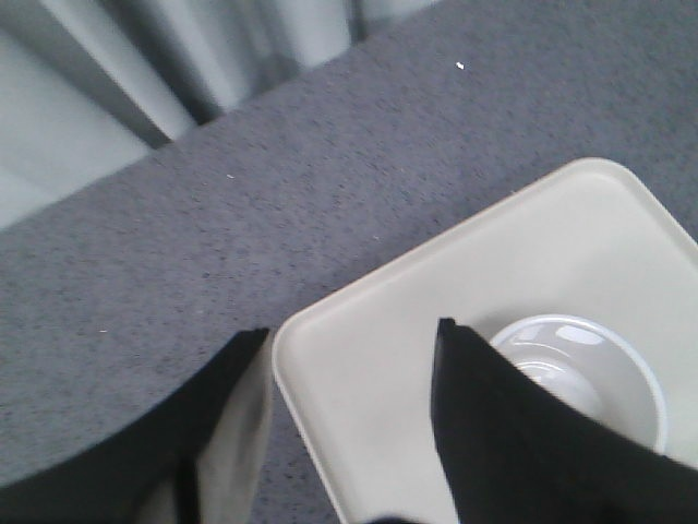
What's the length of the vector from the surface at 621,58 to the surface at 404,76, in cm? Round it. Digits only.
18
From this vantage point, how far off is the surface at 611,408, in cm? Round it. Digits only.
33
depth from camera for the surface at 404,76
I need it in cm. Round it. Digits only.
48
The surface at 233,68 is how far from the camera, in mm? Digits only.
474
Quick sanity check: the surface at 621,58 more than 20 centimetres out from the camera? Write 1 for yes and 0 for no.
1
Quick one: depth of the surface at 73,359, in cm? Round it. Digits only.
42
